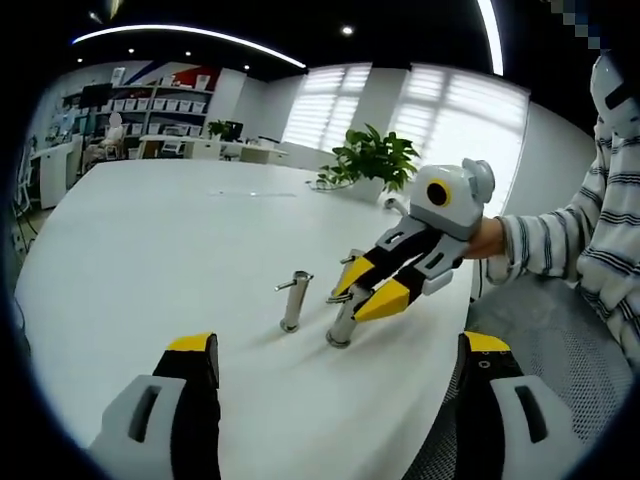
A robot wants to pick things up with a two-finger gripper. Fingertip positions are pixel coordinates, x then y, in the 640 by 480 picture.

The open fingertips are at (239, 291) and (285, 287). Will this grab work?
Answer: No

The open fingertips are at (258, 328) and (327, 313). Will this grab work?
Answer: No

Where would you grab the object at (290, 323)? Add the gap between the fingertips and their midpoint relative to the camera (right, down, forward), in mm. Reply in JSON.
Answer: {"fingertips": [[275, 284], [302, 324]], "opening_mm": 53, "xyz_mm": [-41, 51, 177]}

